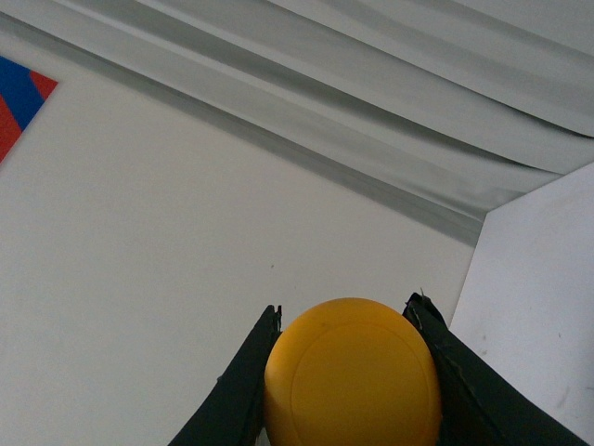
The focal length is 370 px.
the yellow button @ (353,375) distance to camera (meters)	0.07
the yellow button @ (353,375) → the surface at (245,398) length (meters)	0.02
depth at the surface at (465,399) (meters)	0.07
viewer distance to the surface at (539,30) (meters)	0.39
